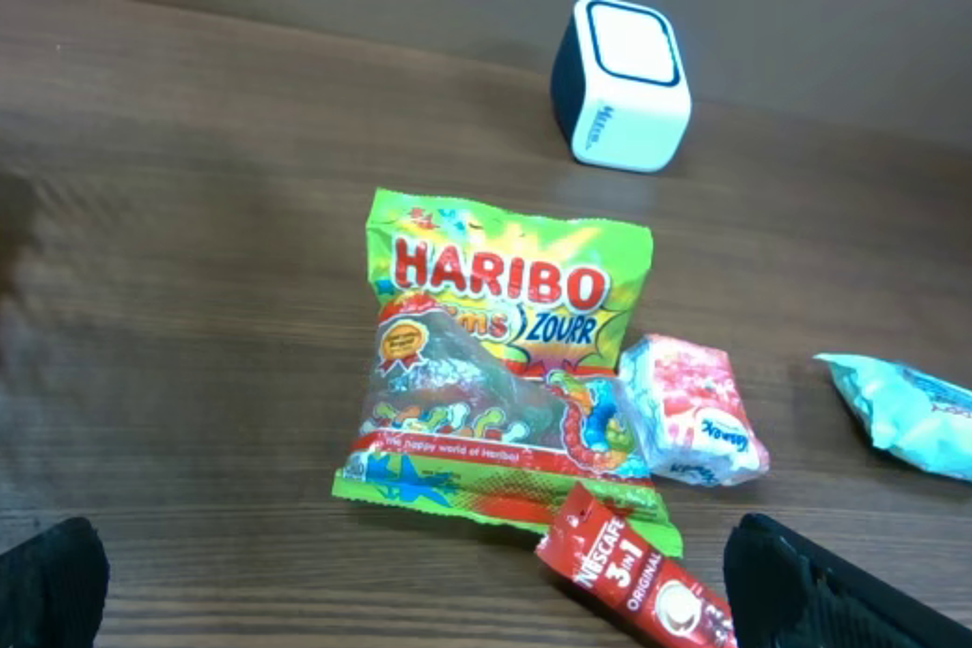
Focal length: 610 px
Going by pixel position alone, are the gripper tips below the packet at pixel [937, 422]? yes
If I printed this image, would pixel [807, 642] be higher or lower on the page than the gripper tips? lower
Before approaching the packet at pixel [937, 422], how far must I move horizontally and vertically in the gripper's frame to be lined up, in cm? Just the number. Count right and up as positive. (+25.5, -9.5)
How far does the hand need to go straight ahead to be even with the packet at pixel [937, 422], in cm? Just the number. 17.6
